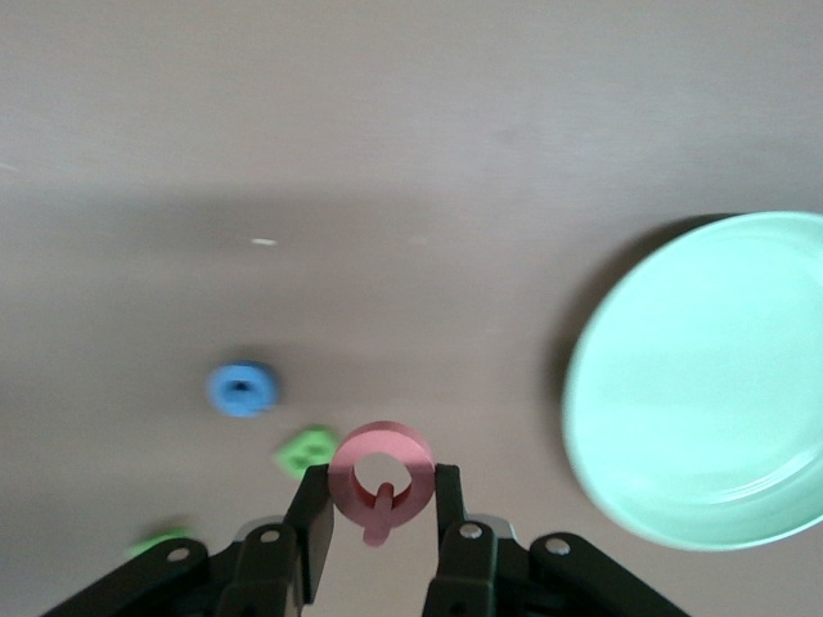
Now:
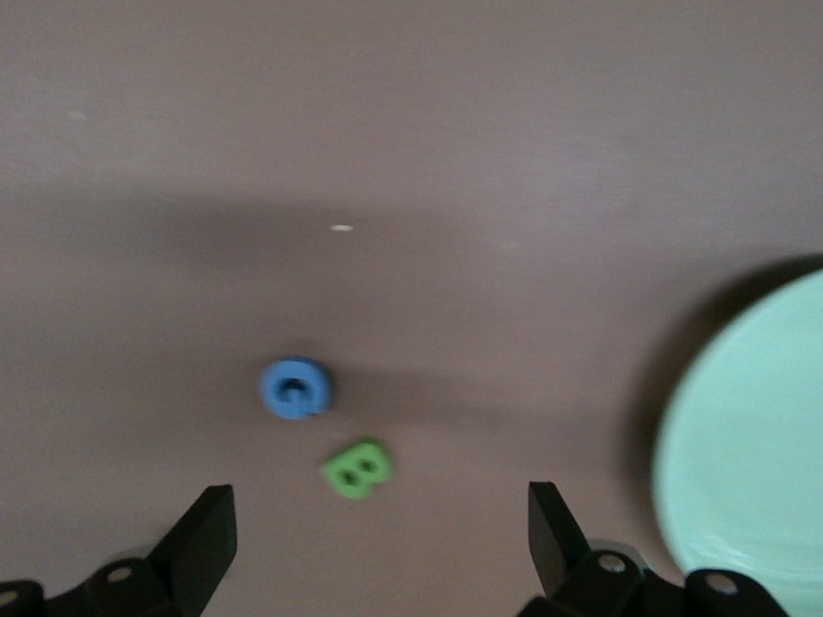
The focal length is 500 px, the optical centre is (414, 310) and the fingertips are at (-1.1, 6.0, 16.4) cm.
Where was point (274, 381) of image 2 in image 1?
[223, 384]
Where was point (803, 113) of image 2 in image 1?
[662, 97]
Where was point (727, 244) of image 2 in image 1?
[612, 216]
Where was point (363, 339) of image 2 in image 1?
[299, 338]
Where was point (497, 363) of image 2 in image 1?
[420, 343]
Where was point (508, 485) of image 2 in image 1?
[444, 446]
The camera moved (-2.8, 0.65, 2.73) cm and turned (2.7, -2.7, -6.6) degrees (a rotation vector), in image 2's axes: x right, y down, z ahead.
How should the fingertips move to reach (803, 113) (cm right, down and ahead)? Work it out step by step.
Same point in image 1: (662, 97)
Lens distortion: small
With the camera's turn undone = (662, 97) rotated by (-2.7, 2.7, 6.6) degrees = (709, 150)
Shift in x = 709 - 803 = -94 px
Pixels from centre = 709 - 414 = 295 px
Depth = (focal length * move right - pixels from centre * move ahead) / shift = (500 * (-2.8) - 295 * 2.73) / (-94) = (-1400 - 805.35) / (-94) = -2205.35 / (-94) = 23.5 cm
Right of the camera ~ 18.5 cm
Down from the camera ~ -9.3 cm
Offset = (right, down, depth) - fingertips = (18.5, -9.3, 23.5) - (-1.1, 6.0, 16.4) = (19.6, -15.3, 7.1) cm
Between the fingers? no
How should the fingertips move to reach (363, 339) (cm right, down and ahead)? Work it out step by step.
Same point in image 1: (299, 338)
Lens distortion: small
With the camera's turn undone = (299, 338) rotated by (-2.7, 2.7, 6.6) degrees = (319, 349)
Shift in x = 319 - 363 = -44 px
Pixels from centre = 319 - 414 = -95 px
Depth = (focal length * move right - pixels from centre * move ahead) / shift = (500 * (-2.8) - (-95) * 2.73) / (-44) = (-1400 - (-259.35)) / (-44) = -1140.65 / (-44) = 25.9 cm
Right of the camera = (x - centre x) * depth / focal length = (363 - 414) * 25.9 / 500 = -2.6 cm
Down from the camera = (y - centre y) * depth / focal length = (339 - 310) * 25.9 / 500 = 1.5 cm
Offset = (right, down, depth) - fingertips = (-2.6, 1.5, 25.9) - (-1.1, 6.0, 16.4) = (-1.5, -4.5, 9.5) cm
Between the fingers? no
